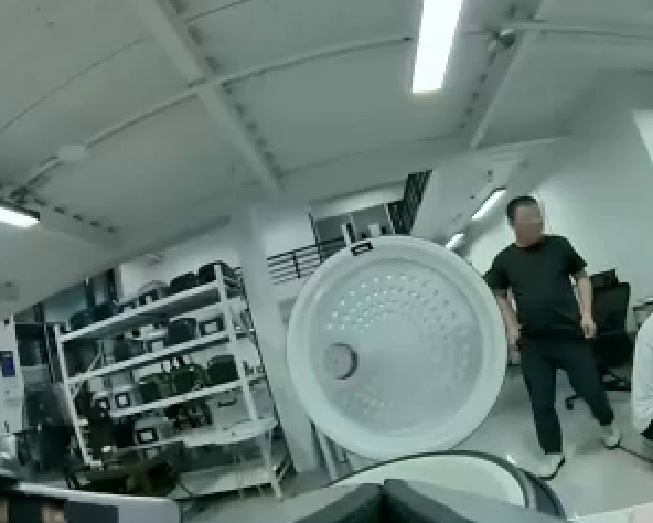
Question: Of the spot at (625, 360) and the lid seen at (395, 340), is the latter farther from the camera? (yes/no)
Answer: No

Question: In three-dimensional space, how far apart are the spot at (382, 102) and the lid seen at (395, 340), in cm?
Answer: 274.0 cm

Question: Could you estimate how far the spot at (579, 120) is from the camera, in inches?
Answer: 112.9 in

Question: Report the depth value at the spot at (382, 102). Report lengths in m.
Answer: 2.685 m

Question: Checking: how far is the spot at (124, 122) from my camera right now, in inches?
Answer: 84.5 in

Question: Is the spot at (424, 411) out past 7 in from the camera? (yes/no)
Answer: Yes

